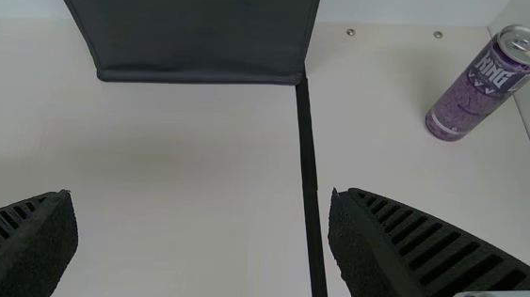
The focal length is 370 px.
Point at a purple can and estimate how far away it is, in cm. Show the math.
Position in the image: (478, 87)
Opposite edges: (466, 69), (504, 100)
Apparent size = √((504 − 466)² + (100 − 69)²) = 49 px
Actual size ≈ 5.3 cm
Distance = focal length × actual size / apparent size = 370 × 5.3 / 49 = 40.0 cm
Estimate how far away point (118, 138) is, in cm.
49.6
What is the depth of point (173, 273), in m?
0.421
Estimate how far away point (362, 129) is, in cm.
51.0
